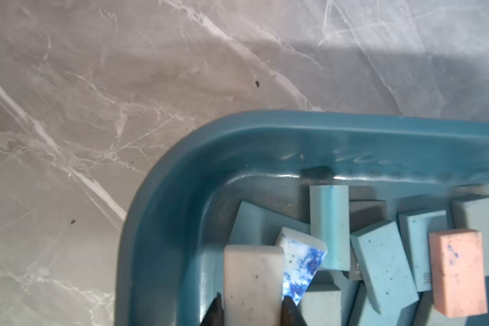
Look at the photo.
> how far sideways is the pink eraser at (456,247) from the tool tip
0.112 m to the right or so.
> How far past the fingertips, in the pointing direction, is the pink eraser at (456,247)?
0.029 m more.
